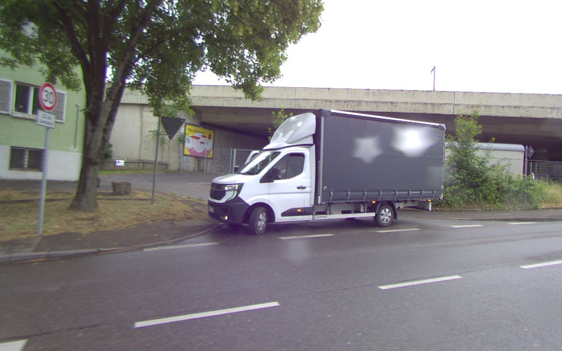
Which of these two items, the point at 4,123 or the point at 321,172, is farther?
the point at 4,123

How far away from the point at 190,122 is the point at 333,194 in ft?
80.9

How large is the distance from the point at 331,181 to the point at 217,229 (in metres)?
3.26

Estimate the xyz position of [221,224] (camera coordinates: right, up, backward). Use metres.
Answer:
(-1.62, -1.30, -9.59)

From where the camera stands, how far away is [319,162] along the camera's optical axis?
918 centimetres

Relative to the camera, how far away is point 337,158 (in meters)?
9.39

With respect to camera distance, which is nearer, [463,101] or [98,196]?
[98,196]

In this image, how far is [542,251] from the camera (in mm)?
6781

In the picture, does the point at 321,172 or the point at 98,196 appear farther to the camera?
the point at 98,196

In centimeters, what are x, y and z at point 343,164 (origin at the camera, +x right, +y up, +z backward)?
(175, 31, -950)

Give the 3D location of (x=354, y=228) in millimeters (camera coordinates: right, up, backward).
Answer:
(2066, -1439, -9489)

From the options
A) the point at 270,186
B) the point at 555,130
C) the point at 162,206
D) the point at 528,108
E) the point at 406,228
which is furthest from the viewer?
the point at 555,130

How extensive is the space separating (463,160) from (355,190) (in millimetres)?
8856

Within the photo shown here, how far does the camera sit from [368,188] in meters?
9.99

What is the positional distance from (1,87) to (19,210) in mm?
8150

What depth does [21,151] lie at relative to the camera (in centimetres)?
1687

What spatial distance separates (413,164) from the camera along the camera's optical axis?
10737mm

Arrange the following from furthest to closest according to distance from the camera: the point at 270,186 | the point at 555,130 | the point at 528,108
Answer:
the point at 555,130, the point at 528,108, the point at 270,186

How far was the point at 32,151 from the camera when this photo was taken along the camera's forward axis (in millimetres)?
15484

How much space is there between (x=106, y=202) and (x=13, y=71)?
28.3 ft

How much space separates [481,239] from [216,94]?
2531cm

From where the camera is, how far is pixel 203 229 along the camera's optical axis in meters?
8.85

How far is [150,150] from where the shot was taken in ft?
102
